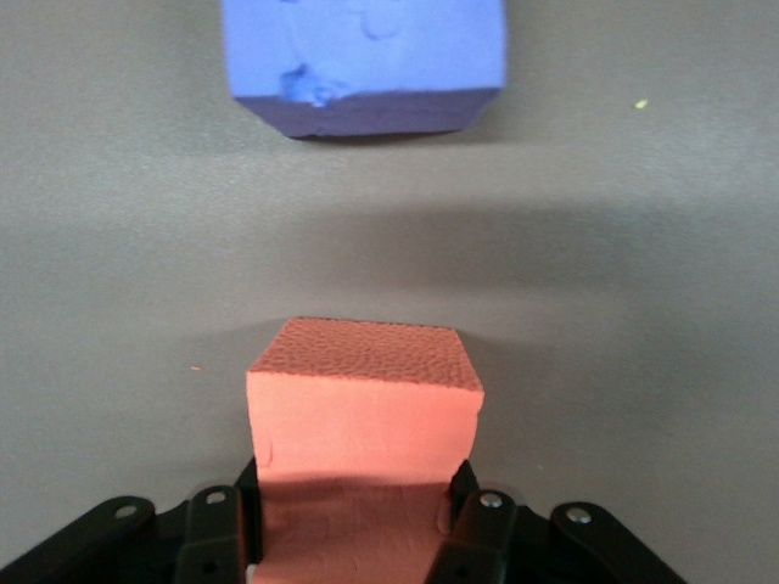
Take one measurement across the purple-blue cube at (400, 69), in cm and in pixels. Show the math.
Real span ≈ 6.1 cm
Edge pixels: (225, 69), (506, 69)
Span in pixels = 506 − 225 = 281 px
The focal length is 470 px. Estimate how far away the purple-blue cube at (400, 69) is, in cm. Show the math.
Depth = focal length × real span / span in pixels = 470 × 6.1 / 281 = 10.2 cm
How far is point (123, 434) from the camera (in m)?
0.180
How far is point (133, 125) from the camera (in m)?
0.159
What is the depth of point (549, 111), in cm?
15.9
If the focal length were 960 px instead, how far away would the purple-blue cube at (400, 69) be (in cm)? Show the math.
Depth = focal length × real span / span in pixels = 960 × 6.1 / 281 = 20.8 cm
